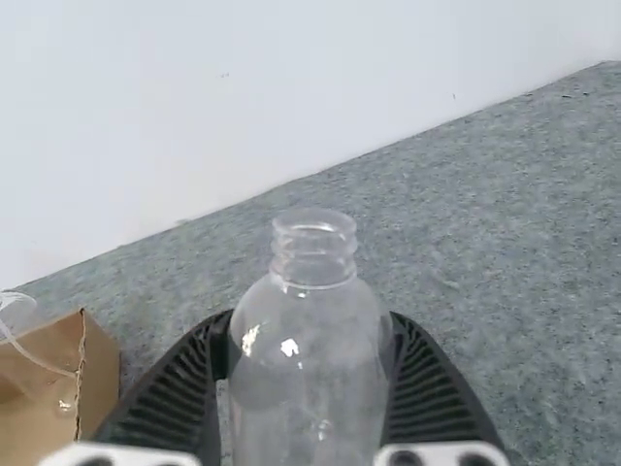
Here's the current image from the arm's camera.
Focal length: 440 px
[INFO] straight-line distance pixel (550,395) to pixel (119,259) (centimetres): 39.5
[INFO] pixel (438,386) depth from viewpoint (centimetres): 9.3
[INFO] pixel (81,80) depth (from camera) (centimetres): 37.3
[INFO] camera depth of pixel (455,440) (centimetres): 8.1
